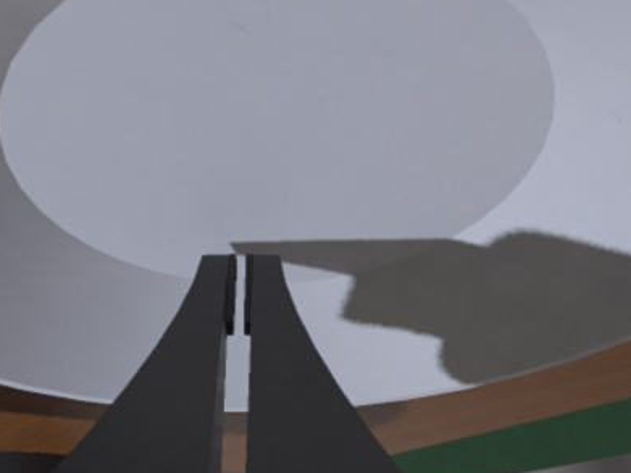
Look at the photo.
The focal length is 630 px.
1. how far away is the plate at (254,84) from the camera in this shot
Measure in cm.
8.4
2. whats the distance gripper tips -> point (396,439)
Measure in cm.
19.2
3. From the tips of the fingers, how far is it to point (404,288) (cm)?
3.6
